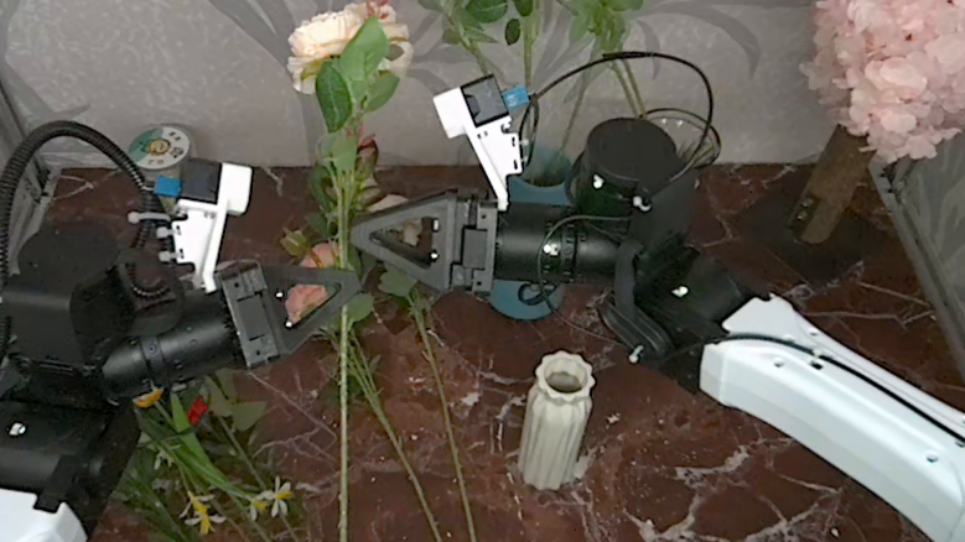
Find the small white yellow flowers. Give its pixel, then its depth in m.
(195, 515), 0.853 m
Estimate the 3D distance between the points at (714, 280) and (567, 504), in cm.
41.8
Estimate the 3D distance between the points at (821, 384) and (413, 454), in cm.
52.4
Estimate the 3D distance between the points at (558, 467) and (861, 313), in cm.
45.5
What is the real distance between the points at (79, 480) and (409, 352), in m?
0.568
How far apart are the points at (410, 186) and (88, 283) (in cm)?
72.5
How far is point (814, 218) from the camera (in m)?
1.115
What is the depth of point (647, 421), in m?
0.998
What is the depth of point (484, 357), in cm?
104.2
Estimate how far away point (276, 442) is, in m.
0.976
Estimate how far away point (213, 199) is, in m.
0.614
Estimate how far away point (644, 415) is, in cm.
100.0
